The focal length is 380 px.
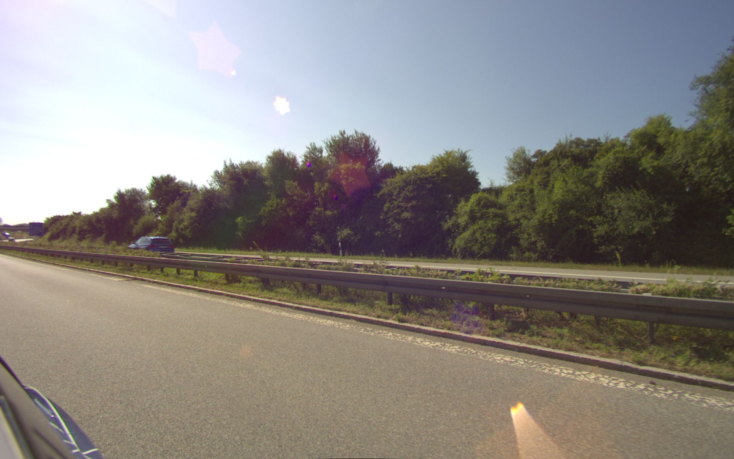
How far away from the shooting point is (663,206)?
55.1 feet

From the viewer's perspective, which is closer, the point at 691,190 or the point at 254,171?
the point at 691,190

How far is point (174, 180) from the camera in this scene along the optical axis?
6368 centimetres

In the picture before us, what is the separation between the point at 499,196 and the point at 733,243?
11961 mm

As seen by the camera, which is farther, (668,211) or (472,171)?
(472,171)

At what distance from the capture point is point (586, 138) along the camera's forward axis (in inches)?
884

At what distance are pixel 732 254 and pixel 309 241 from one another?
2733cm

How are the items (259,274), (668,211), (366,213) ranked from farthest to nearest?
(366,213) > (668,211) > (259,274)

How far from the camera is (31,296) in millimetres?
9306

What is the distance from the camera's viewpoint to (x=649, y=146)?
2083 centimetres

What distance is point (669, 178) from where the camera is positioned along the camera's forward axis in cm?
1757

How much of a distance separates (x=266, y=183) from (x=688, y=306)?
3744 cm

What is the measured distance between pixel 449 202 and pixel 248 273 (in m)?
20.7

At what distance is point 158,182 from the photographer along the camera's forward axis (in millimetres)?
62011

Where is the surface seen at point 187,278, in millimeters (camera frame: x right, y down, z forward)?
(-5466, 1546, 12005)

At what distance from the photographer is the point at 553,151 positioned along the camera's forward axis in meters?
22.8

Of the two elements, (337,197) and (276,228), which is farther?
(276,228)

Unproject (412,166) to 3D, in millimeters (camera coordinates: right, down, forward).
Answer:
(4009, -4726, 30031)

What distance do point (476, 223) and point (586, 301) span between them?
1848cm

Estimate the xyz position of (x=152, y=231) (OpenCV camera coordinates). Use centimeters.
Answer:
(-3569, 58, 6523)

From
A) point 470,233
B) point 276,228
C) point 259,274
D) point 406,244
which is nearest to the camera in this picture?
point 259,274

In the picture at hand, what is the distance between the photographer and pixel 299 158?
115 feet

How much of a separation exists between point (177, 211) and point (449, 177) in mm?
42228
